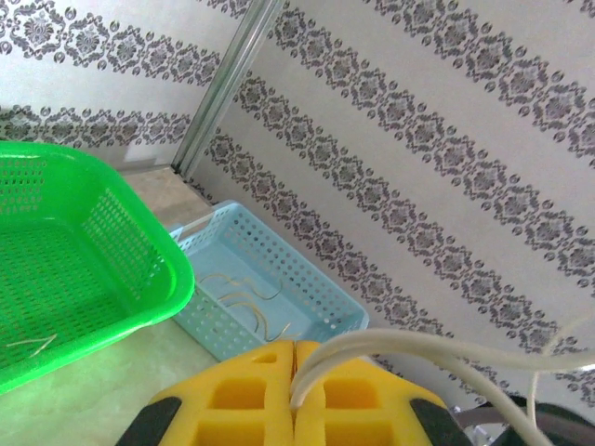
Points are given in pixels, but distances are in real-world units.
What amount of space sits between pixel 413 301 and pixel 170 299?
45.7 cm

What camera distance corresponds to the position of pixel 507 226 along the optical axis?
0.571 metres

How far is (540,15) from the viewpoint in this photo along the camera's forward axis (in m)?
0.491

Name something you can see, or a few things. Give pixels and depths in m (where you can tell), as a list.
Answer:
- cream-white cable (390, 346)
- light blue perforated plastic basket (208, 325): 0.444 m

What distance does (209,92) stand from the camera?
711mm

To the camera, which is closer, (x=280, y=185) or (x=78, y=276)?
(x=78, y=276)

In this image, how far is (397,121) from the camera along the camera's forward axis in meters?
0.604

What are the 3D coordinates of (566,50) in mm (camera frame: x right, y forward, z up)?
(372, 488, 237)

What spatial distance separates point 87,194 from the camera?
46.5cm

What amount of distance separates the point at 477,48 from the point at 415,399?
0.605m

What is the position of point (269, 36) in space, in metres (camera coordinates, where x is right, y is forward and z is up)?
(-0.040, 0.663, 0.345)

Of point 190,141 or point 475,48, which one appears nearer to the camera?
point 475,48

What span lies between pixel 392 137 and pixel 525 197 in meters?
0.223

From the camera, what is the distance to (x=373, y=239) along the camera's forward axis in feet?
2.203

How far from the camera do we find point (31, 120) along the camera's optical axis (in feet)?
1.558

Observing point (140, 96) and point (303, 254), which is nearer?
point (140, 96)

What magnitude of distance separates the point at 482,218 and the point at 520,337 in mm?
211

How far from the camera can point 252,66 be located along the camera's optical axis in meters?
0.691
